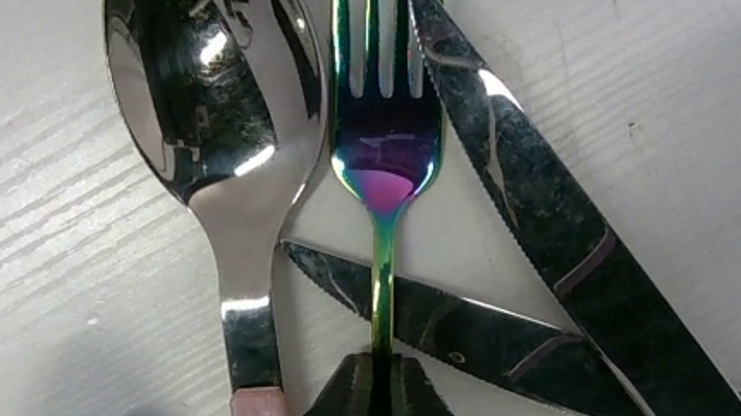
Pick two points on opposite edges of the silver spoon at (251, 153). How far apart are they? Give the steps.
Physical span ≈ 3.2 cm
Edge pixels: (164, 183), (323, 129)
Span in the image = √((323 - 164)² + (183 - 129)²) = 168 px
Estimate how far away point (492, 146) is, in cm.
13.2
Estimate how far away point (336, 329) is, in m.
0.148
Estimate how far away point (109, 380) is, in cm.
15.3
